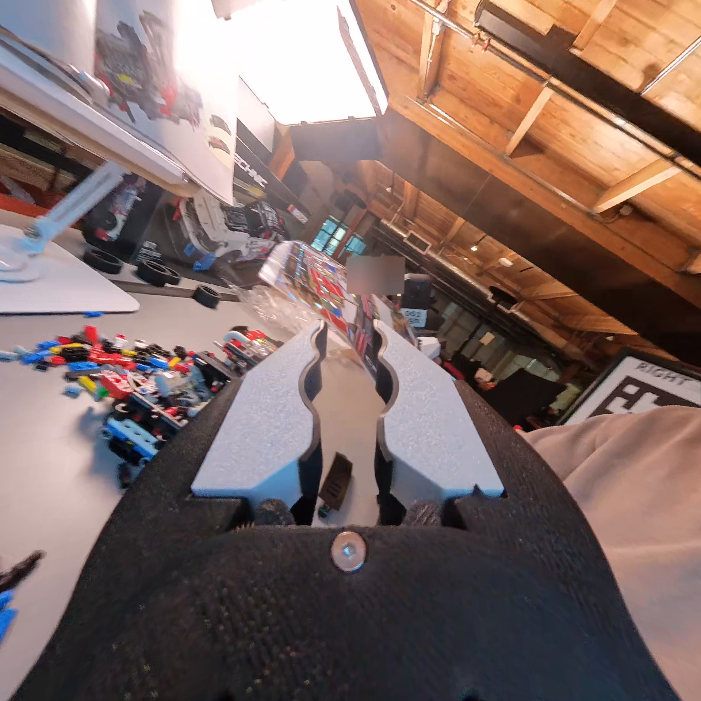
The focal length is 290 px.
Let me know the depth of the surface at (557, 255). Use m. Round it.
3.8 meters.
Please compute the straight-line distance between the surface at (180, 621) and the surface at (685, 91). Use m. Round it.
3.9 meters.
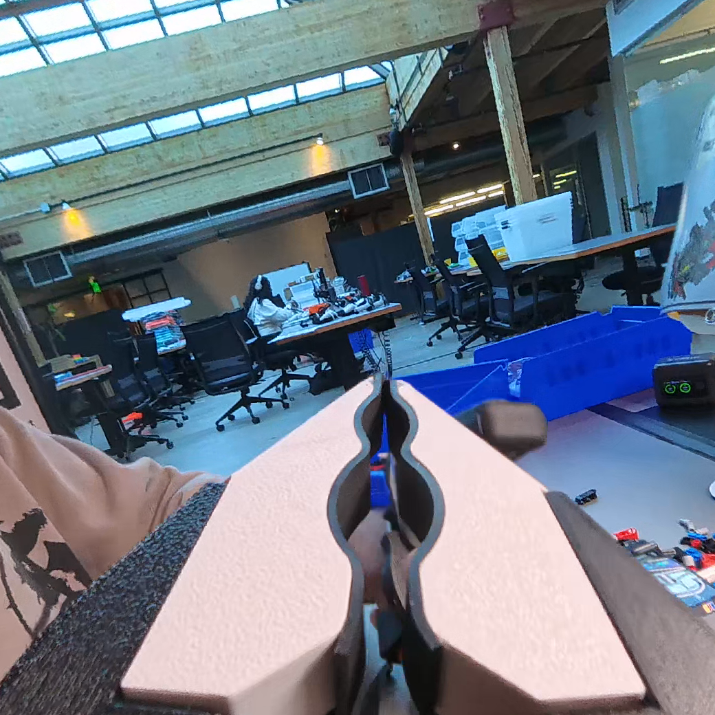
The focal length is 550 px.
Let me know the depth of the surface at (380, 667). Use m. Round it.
0.4 meters.
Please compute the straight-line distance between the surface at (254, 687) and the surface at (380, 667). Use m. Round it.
0.4 meters.
